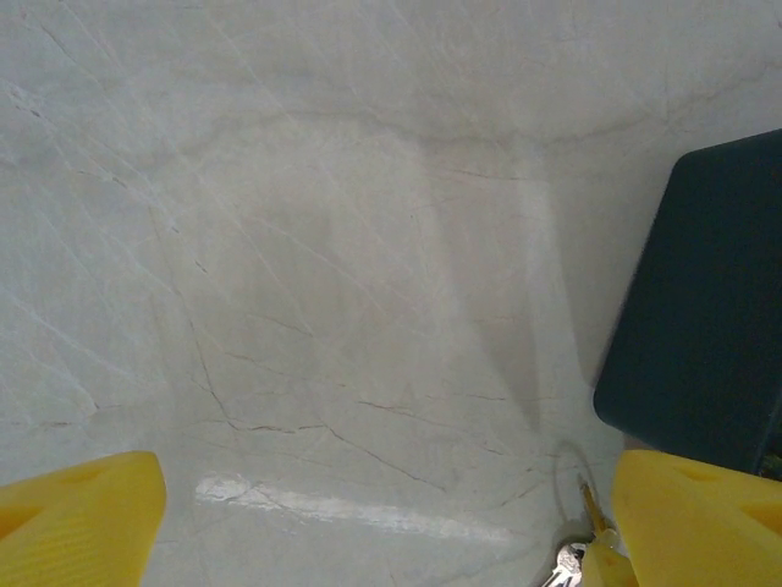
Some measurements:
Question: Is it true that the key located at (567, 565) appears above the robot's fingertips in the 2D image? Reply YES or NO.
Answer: NO

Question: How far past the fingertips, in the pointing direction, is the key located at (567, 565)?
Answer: 0.072 m

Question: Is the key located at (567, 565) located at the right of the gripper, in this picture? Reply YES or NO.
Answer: YES

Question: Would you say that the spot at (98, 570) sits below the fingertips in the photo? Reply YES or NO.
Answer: YES

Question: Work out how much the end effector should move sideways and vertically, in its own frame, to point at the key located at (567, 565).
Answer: right 0.083 m / down 0.133 m

